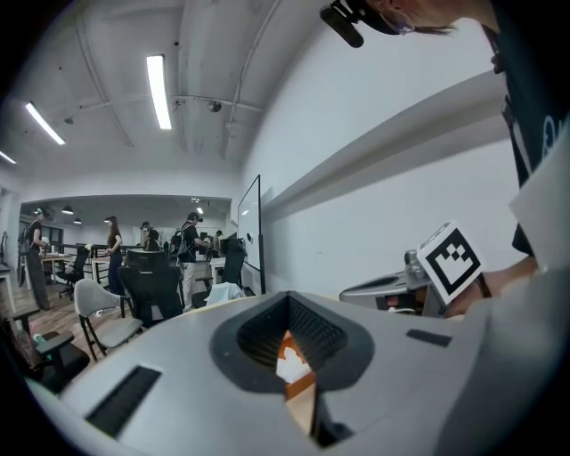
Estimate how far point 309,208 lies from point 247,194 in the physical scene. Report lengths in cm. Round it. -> The distance is about 95 cm.
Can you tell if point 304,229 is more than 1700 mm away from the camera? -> no
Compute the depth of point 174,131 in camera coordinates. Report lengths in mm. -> Estimated at 1942 mm.
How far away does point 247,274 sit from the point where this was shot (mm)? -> The camera is 2848 mm from point 247,274.
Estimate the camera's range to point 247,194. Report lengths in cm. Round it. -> 165 cm from the camera.
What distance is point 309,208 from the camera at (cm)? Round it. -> I'd say 103 cm.
